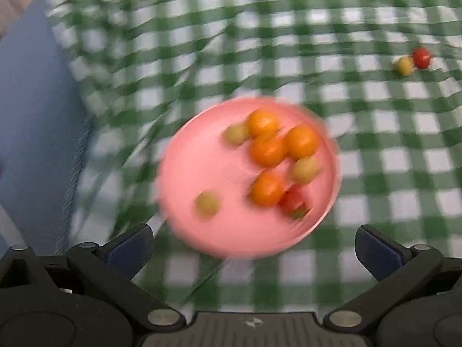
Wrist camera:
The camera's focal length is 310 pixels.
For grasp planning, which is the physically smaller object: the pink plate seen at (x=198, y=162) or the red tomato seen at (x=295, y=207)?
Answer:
red tomato
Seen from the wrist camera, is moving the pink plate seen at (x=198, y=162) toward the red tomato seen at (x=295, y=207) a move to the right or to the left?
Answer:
right
